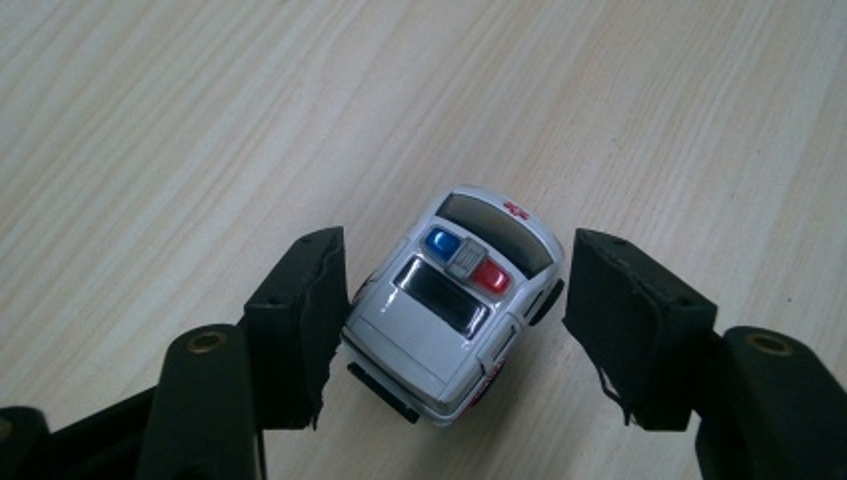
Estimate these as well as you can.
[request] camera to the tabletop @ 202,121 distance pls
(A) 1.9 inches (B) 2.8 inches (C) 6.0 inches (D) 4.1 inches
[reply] C
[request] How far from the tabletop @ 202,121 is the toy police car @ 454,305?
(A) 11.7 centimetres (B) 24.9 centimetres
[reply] A
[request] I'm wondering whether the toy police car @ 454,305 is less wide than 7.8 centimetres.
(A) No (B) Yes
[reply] B
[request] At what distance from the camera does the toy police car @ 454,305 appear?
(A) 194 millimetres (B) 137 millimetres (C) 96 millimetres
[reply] C
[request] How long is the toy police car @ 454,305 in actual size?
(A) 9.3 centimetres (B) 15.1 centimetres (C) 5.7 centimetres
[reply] C
